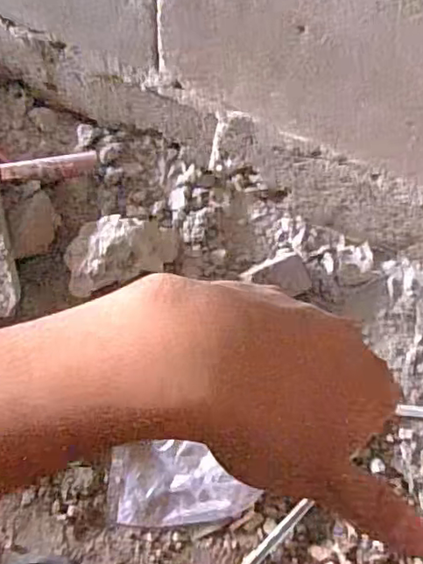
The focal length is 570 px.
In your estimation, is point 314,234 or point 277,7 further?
point 314,234

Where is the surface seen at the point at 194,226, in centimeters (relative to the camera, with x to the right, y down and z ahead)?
(-2.2, -6.6, 66.6)

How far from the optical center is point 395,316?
0.66m

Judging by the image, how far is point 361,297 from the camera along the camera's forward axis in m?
0.66

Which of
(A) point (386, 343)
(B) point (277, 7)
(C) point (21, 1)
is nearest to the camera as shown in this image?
(B) point (277, 7)

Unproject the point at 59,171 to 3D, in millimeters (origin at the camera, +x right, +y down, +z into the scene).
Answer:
(-179, -130, 650)

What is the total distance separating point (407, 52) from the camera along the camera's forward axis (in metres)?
0.40

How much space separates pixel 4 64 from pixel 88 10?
184 millimetres

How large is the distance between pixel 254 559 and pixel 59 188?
0.45 m

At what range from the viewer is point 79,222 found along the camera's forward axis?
0.65m

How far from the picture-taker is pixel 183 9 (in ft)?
1.48

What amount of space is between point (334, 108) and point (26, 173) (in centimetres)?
33.9

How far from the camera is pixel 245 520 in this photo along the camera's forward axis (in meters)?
0.60

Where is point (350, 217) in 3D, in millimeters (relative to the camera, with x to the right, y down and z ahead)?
(150, -72, 645)

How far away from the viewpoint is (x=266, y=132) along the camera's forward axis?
552 millimetres

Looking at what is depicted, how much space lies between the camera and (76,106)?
0.66 m

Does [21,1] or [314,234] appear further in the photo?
[314,234]

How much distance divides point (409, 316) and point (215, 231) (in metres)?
0.23

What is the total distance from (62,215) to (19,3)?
221 mm

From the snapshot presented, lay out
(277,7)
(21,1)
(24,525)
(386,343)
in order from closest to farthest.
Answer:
(277,7), (21,1), (24,525), (386,343)

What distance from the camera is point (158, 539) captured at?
1.928 ft

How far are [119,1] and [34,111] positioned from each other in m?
0.24

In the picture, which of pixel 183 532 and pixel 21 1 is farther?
pixel 183 532
